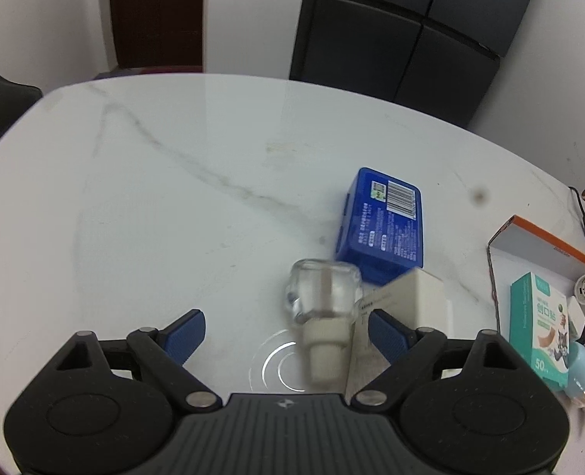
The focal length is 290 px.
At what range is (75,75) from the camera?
133.3 cm

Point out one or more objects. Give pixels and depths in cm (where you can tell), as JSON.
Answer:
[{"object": "desk", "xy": [154, 216], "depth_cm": 21.1}, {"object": "clear-headed stopper", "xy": [320, 312]}, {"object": "white box", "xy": [413, 304], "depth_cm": 12.5}, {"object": "orange-rimmed tray", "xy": [536, 235], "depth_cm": 22.2}]

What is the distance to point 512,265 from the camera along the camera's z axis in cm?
23.9

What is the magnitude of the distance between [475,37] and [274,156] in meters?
1.169

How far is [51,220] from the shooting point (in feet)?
0.631

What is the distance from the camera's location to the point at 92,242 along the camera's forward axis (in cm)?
18.8

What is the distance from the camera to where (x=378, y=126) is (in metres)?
0.335

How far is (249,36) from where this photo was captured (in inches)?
35.02

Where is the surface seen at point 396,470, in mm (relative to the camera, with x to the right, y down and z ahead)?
(18, 40, 35)

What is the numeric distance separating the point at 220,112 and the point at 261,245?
0.187 metres

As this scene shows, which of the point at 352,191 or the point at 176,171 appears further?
the point at 176,171

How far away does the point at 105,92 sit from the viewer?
12.44 inches

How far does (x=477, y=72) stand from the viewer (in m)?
0.885

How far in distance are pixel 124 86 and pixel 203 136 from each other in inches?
7.94

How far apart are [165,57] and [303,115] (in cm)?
205.4

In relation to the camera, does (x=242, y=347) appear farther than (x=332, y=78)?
No

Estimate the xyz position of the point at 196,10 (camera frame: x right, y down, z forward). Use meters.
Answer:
(-0.627, -1.515, 1.389)

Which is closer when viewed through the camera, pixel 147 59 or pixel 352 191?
pixel 352 191
